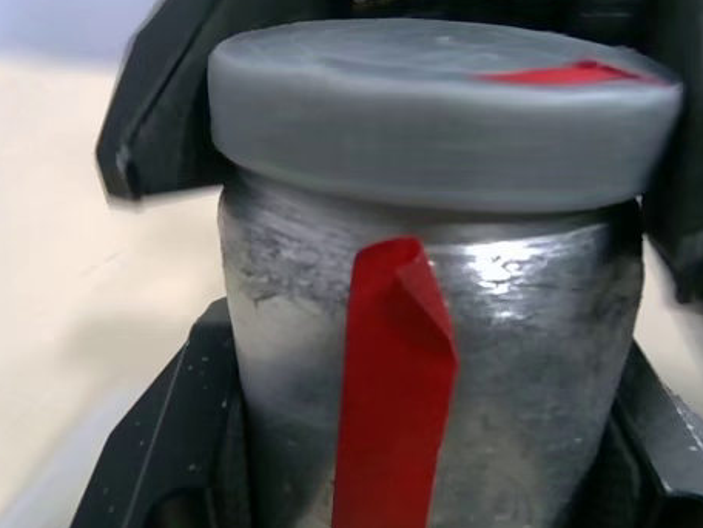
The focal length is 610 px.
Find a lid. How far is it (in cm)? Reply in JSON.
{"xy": [444, 115], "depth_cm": 5.1}
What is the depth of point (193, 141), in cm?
6.6
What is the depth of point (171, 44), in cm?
6.5
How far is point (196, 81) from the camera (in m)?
0.065
